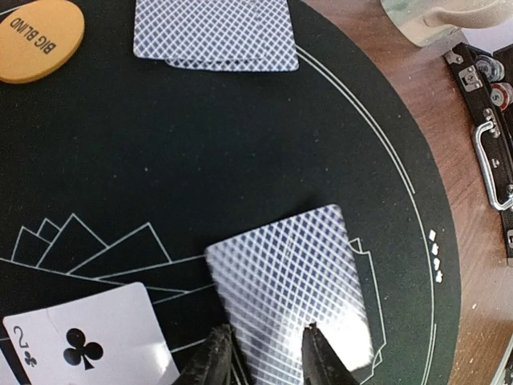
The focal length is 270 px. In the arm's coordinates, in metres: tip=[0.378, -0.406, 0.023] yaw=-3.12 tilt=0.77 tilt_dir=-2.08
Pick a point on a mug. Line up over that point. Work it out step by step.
Mug: pixel (425, 20)
Going straight down, the gripper lands at: (260, 335)
Gap right in the image ~ 0.149 m
Gap up in the image ~ 0.229 m
Image right, in the arm's axes = (cos(yaw), sin(yaw)) = (cos(-3.12), sin(-3.12)) = (-1.000, -0.022)
Image up, in the arm's axes = (-sin(yaw), cos(yaw)) = (0.022, -1.000)
Move = gap right * image right + gap up * image up = 0.149 * (-1.000, -0.022) + 0.229 * (0.022, -1.000) = (-0.144, -0.232) m
Goal = tip + move = (0.378, -0.406) + (-0.144, -0.232) = (0.234, -0.638) m
Distance to move = sqrt((-0.144)**2 + (-0.232)**2) = 0.273 m
Lined up before moving (within 0.02 m)? 0.273 >= 0.02, so no
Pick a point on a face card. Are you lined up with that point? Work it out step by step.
Face card: pixel (285, 276)
Going straight down, the gripper lands at: (260, 335)
Gap right in the image ~ 0.011 m
Gap up in the image ~ 0.024 m
Image right, in the arm's axes = (cos(yaw), sin(yaw)) = (cos(-3.12), sin(-3.12)) = (-1.000, -0.022)
Image up, in the arm's axes = (-sin(yaw), cos(yaw)) = (0.022, -1.000)
Move = gap right * image right + gap up * image up = 0.011 * (-1.000, -0.022) + 0.024 * (0.022, -1.000) = (-0.010, -0.024) m
Goal = tip + move = (0.378, -0.406) + (-0.010, -0.024) = (0.368, -0.430) m
Distance to move = sqrt((-0.010)**2 + (-0.024)**2) = 0.026 m
Lined up (within 0.02 m)? 0.026 >= 0.02, so no
